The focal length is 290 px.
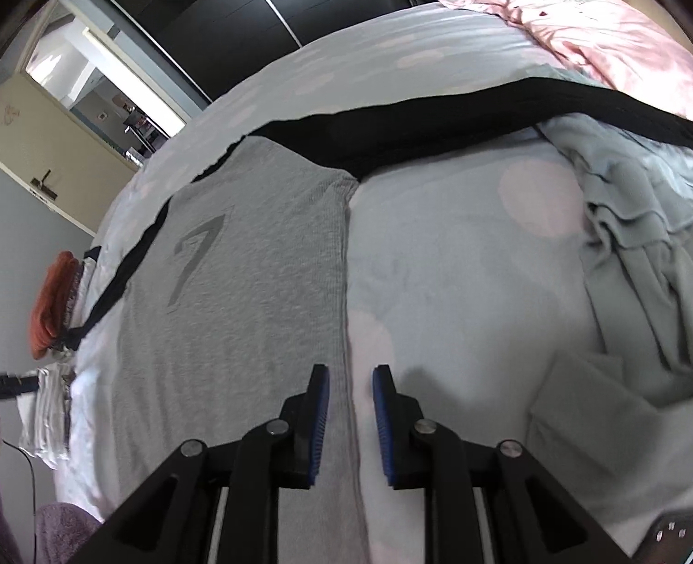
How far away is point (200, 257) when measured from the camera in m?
0.29

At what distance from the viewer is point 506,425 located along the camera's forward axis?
0.11 meters

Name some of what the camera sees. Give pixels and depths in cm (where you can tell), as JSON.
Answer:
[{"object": "crumpled pale green garment", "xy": [640, 263]}, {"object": "grey shirt", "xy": [244, 273], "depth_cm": 23.9}, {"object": "black wardrobe", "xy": [261, 27]}, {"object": "pale blue bed sheet", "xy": [446, 287], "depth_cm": 15.8}, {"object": "pink duvet", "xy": [632, 36]}]

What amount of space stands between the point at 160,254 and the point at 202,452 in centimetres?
38.1

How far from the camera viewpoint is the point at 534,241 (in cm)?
14.4

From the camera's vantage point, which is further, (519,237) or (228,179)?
(228,179)

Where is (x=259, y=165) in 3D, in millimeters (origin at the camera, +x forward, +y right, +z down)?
(320, -108, -145)

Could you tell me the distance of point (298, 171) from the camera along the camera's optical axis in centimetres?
27.3

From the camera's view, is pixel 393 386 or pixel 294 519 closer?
pixel 393 386

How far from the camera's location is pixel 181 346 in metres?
0.24

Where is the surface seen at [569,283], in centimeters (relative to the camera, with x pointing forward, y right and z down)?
(12.5, 12.7, -0.1)

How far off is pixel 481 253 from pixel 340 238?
0.328ft

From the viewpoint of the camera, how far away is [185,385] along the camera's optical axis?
0.700ft

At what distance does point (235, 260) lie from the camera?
0.829 feet

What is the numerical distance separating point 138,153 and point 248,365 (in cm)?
496.7

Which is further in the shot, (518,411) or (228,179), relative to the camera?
(228,179)

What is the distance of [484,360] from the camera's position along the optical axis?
0.13 m

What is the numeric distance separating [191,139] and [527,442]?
835 millimetres
